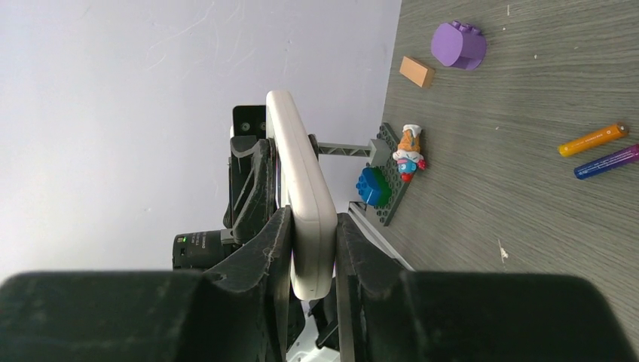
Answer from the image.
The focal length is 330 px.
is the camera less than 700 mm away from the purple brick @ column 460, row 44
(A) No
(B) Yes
B
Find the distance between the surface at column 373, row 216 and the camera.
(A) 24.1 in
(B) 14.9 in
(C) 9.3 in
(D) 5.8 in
A
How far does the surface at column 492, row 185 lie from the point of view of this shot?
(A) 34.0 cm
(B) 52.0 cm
A
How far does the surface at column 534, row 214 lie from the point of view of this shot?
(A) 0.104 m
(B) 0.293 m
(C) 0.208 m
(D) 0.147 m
B
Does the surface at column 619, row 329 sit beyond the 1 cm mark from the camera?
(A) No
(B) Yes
B
